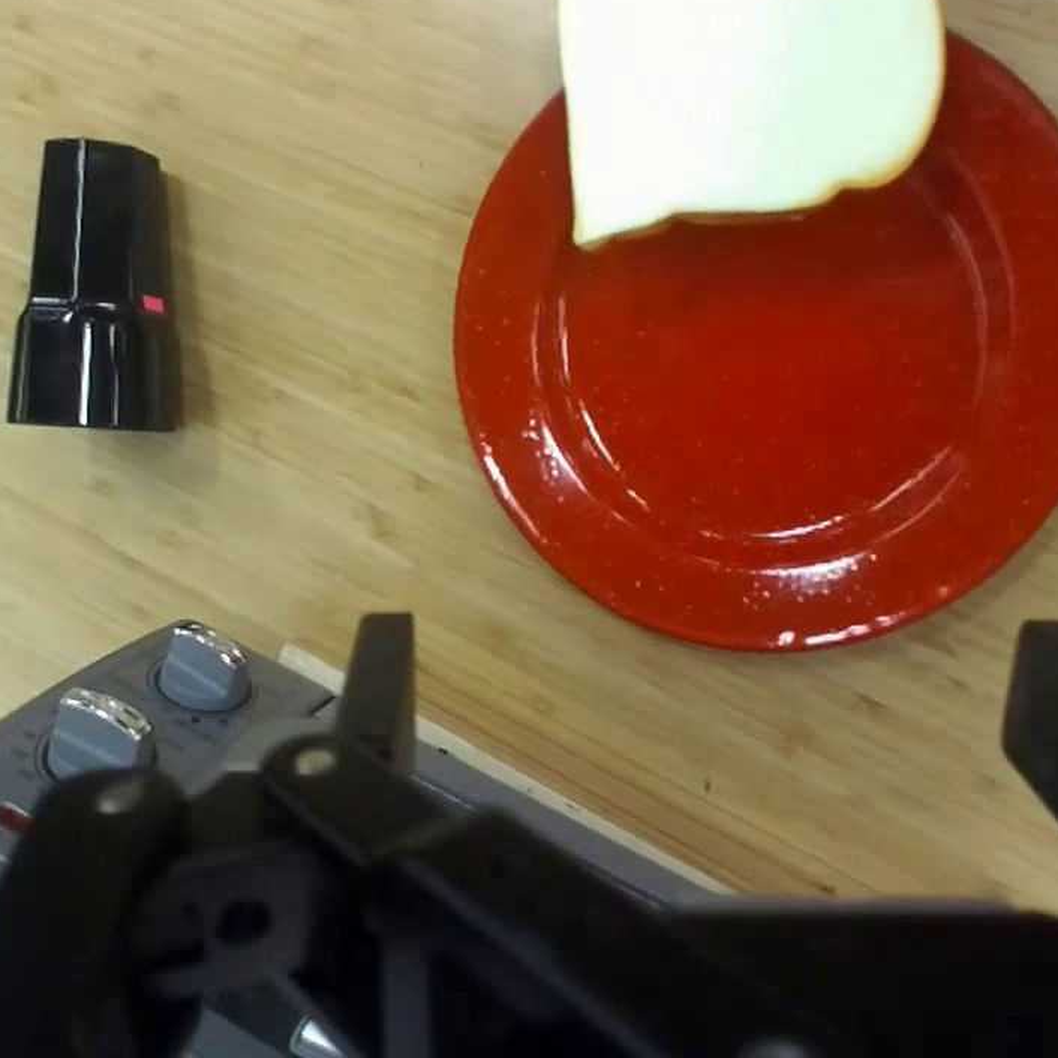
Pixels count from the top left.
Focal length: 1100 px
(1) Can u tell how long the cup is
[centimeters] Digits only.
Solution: 13.0
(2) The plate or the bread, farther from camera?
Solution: plate
